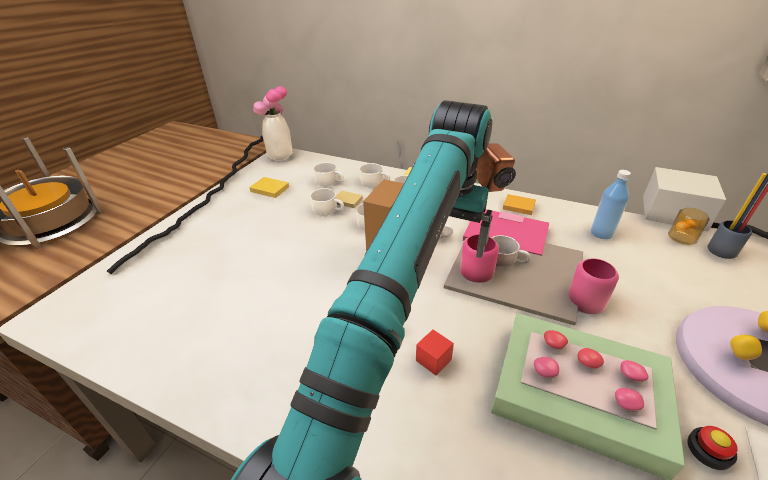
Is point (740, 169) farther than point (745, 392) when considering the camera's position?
Yes

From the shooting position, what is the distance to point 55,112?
215.6 cm

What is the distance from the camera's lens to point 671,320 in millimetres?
1013

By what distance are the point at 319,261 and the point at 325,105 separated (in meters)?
1.742

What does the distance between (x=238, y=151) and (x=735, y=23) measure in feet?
7.055

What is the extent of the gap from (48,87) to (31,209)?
4.035 ft

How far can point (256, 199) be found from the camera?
151.4cm

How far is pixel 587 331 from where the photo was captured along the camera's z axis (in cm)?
99.1

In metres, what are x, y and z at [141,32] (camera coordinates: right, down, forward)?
(-1.477, -1.264, 2.472)

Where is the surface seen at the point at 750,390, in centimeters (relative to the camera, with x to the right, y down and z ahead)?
(74.3, 30.5, 82.3)

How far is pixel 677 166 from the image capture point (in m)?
2.019

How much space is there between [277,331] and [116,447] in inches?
40.85

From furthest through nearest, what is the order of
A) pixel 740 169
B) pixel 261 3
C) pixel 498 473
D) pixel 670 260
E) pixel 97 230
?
pixel 261 3 → pixel 740 169 → pixel 97 230 → pixel 670 260 → pixel 498 473

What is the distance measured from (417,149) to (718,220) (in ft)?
5.413

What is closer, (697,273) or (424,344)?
(424,344)

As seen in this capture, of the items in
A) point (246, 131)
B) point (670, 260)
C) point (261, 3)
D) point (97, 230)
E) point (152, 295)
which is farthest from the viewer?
point (246, 131)

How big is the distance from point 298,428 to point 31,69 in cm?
255.1

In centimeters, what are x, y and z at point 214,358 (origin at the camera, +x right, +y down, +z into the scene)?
(-39.7, 27.7, 95.0)

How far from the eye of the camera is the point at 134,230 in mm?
1370

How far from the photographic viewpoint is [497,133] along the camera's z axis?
2301 mm

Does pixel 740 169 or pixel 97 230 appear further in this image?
pixel 740 169

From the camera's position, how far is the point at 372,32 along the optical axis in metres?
2.272

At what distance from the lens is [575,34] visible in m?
1.887
